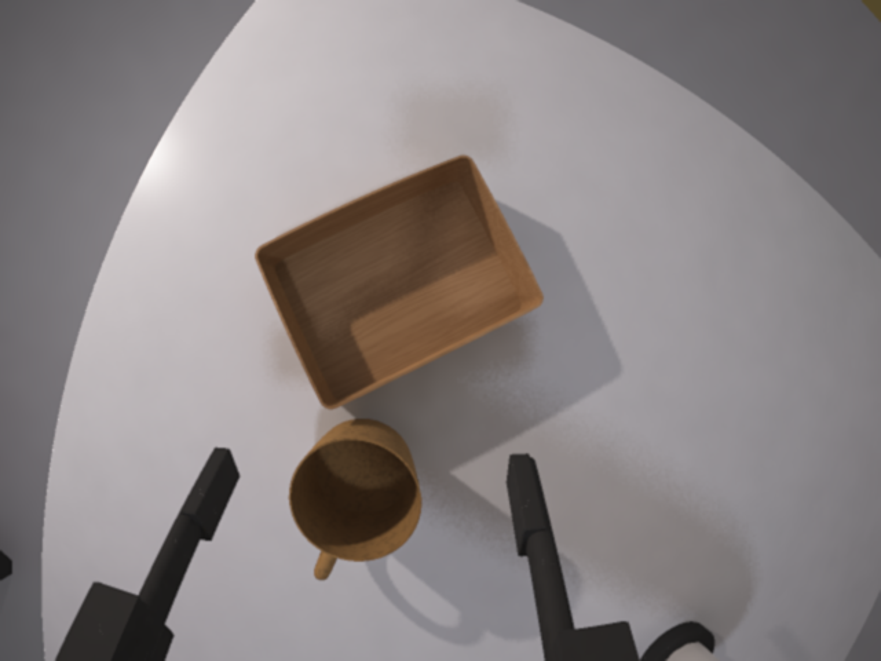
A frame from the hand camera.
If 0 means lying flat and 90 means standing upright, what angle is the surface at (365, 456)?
0 degrees.
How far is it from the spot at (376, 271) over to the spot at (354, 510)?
17 centimeters.
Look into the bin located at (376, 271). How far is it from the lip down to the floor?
4 centimeters.
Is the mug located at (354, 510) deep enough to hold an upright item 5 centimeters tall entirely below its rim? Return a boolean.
True
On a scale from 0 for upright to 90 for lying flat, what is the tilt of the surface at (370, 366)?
90 degrees.
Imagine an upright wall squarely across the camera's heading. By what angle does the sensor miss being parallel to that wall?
83 degrees.
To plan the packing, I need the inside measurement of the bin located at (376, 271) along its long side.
15 centimeters.
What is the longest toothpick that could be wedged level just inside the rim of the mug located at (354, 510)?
7 centimeters.
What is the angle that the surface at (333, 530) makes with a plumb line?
0 degrees.
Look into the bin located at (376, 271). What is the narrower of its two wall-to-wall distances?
11 centimeters.
